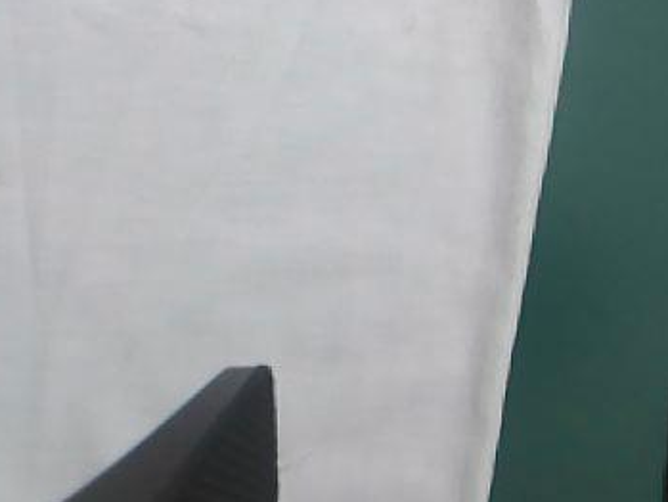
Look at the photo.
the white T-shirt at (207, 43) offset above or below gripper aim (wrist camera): 0.7 inches up
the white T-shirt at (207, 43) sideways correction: 2.9 inches left
